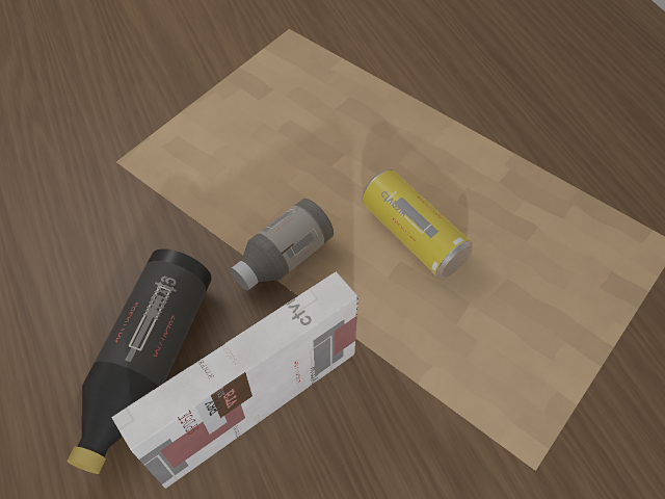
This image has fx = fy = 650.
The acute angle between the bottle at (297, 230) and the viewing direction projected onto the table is 45 deg.
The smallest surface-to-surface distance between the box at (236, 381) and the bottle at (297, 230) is 7.7 cm.
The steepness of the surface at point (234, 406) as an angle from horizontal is 90 deg.
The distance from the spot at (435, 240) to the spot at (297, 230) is 14.8 cm.
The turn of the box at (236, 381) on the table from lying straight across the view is 37 deg.
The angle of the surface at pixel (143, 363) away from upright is 53 deg.
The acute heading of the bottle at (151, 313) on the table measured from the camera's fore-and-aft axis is 16 deg.
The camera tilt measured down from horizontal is 57 deg.
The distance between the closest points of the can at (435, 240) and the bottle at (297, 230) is 5.5 cm.
